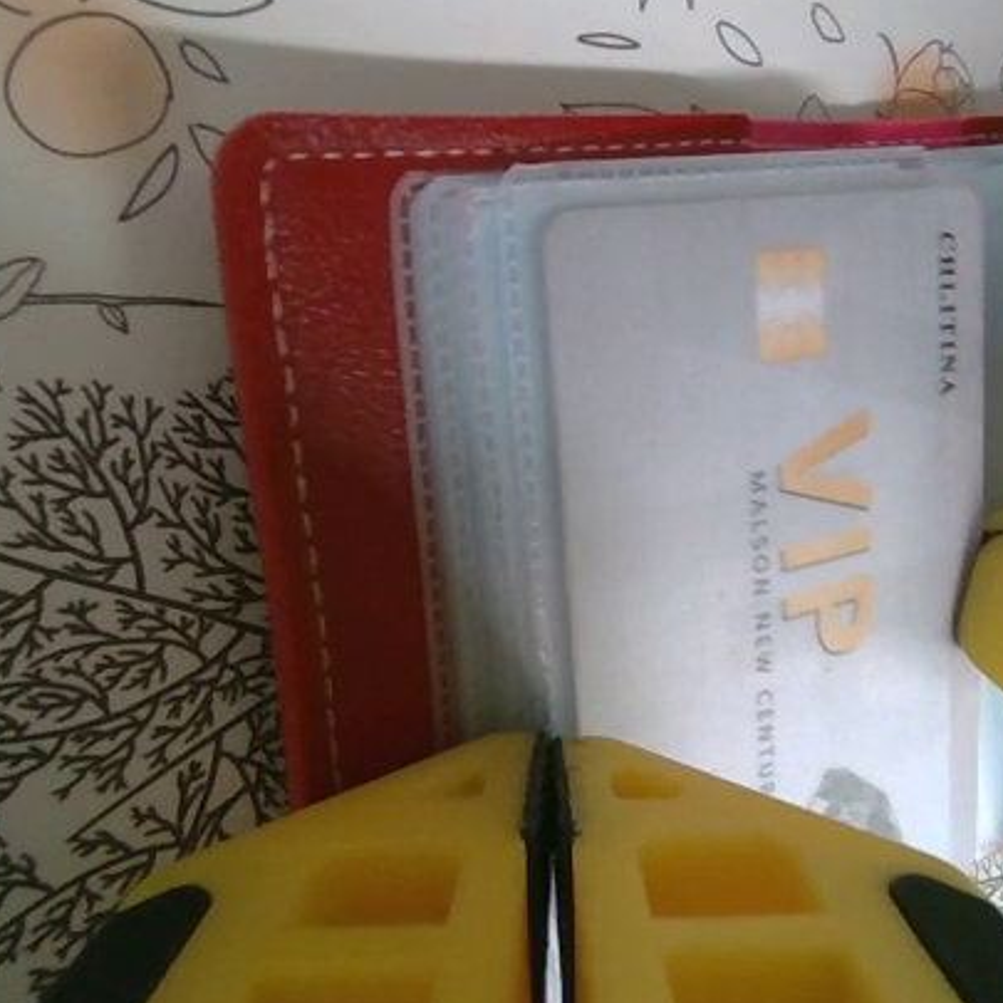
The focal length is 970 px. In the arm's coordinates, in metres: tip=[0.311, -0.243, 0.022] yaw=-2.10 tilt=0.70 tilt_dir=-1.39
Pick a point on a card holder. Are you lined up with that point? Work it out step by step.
Card holder: pixel (325, 499)
Where the gripper would land if lowered vertically: (509, 755)
Gap right in the picture ~ -0.022 m
Gap up in the picture ~ 0.029 m
Picture right, in the arm's axes = (cos(yaw), sin(yaw)) = (cos(-2.10), sin(-2.10)) = (-0.505, -0.863)
Picture up, in the arm's axes = (-sin(yaw), cos(yaw)) = (0.863, -0.505)
Move = gap right * picture right + gap up * picture up = -0.022 * (-0.505, -0.863) + 0.029 * (0.863, -0.505) = (0.036, 0.004) m
Target = tip + move = (0.311, -0.243) + (0.036, 0.004) = (0.347, -0.239) m
Distance to move = sqrt(0.036**2 + 0.004**2) = 0.036 m
Lined up (within 0.02 m)? 0.036 >= 0.02, so no
